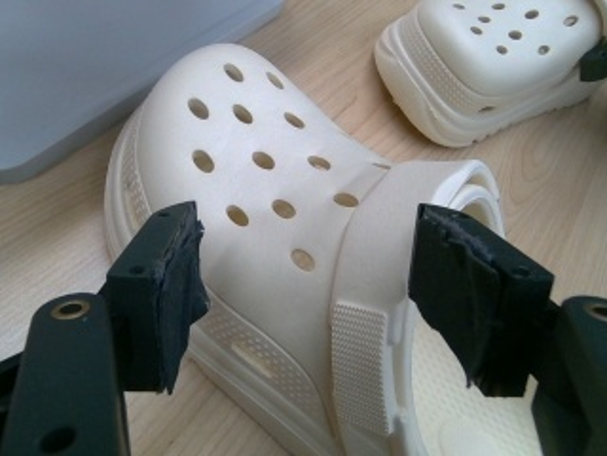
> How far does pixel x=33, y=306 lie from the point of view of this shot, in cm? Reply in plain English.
Estimated at 16 centimeters.
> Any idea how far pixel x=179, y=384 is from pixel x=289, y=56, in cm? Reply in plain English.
It's about 22 centimeters.
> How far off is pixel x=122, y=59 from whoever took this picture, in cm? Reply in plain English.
Around 22 centimeters.
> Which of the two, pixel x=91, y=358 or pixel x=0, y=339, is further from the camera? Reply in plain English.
It would be pixel x=0, y=339.
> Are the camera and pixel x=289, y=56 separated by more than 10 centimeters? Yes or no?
yes
